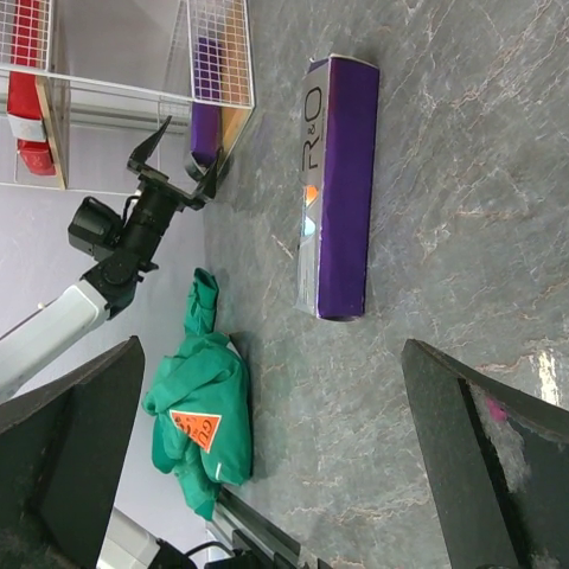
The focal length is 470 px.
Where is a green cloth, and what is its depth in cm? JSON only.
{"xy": [200, 385], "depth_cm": 60.7}
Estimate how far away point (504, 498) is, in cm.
8.5
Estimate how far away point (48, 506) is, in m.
0.087
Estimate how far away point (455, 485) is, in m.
0.108
